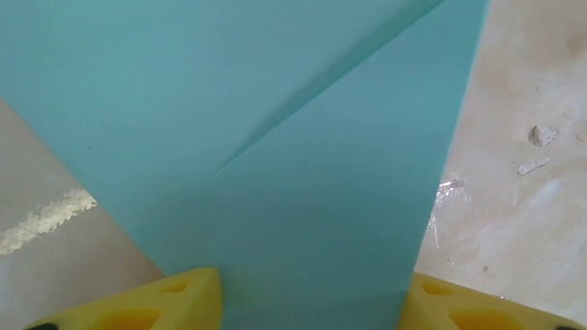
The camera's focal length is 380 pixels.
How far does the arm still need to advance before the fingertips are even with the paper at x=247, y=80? The axial distance from the jaws to the paper at x=247, y=80 is 1.3 cm.
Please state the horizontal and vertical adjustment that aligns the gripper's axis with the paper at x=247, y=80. In the gripper's own frame, pointing the fingers straight at the paper at x=247, y=80 calls for a shift of 1.3 cm to the left and 4.9 cm up.
